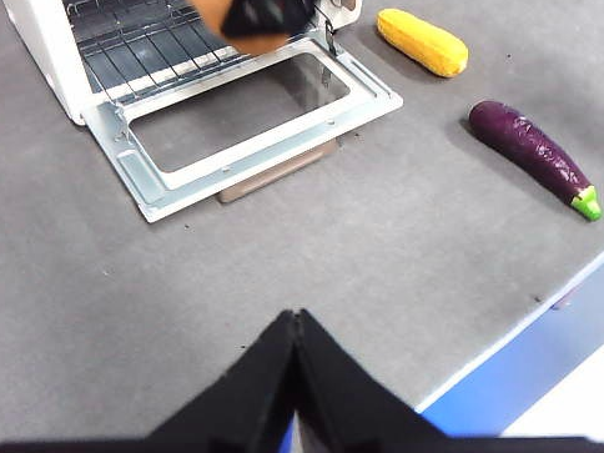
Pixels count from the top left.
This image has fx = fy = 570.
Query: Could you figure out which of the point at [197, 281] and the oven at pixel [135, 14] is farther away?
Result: The oven at pixel [135, 14]
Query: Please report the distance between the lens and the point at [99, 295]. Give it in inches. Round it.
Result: Approx. 20 in
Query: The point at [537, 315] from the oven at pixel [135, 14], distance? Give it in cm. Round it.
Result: Approx. 55 cm
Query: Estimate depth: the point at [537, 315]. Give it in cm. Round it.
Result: Approx. 52 cm
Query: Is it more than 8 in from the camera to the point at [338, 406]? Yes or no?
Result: No
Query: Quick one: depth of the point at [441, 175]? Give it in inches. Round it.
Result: Approx. 24 in
